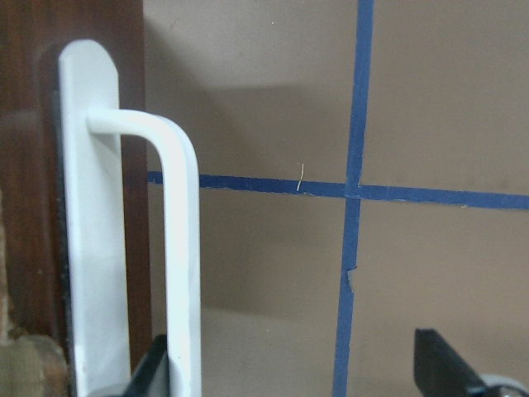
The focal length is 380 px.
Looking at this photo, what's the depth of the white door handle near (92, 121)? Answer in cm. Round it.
Approximately 13 centimeters
